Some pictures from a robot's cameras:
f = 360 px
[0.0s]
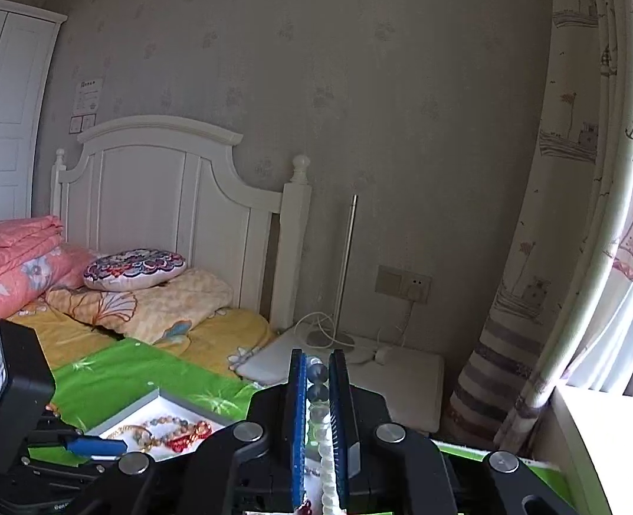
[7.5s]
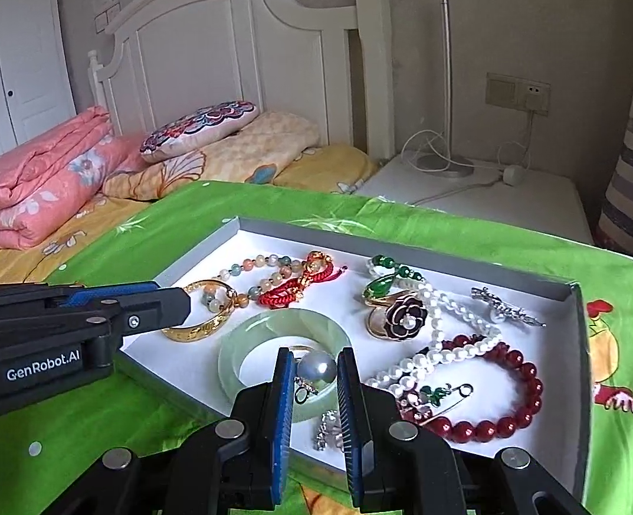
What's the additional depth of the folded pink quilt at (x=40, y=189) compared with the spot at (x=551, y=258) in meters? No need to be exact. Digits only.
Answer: 0.5
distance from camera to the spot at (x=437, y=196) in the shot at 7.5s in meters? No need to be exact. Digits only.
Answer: 0.7
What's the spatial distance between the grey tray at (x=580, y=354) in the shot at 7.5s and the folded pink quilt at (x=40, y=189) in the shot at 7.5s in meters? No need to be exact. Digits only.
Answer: 1.2
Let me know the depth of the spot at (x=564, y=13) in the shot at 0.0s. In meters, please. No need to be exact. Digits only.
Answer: 0.6
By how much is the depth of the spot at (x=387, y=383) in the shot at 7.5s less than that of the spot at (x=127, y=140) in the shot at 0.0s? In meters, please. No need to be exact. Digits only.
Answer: 1.2
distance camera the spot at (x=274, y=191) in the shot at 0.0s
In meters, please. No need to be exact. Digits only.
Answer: 1.2
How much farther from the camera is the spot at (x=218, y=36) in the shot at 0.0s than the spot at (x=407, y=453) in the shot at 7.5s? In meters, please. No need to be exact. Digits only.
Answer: 1.2
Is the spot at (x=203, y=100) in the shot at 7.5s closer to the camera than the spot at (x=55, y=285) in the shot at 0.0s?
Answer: No.
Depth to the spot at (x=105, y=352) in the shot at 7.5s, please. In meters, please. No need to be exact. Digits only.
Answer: 0.1
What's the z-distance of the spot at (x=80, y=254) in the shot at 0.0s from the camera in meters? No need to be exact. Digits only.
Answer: 1.3
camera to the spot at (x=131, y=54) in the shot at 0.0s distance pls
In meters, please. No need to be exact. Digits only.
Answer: 1.4
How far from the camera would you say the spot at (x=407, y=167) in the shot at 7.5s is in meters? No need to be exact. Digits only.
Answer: 0.9
